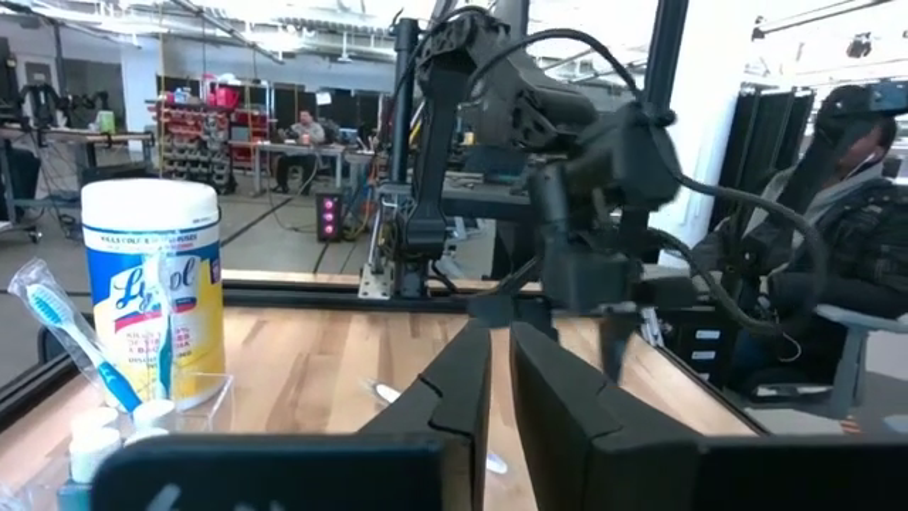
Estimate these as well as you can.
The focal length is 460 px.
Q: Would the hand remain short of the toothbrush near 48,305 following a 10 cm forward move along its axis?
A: Yes
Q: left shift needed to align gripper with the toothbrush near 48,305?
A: Yes
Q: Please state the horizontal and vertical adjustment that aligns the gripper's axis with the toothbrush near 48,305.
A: Left 27.6 cm; down 7.3 cm
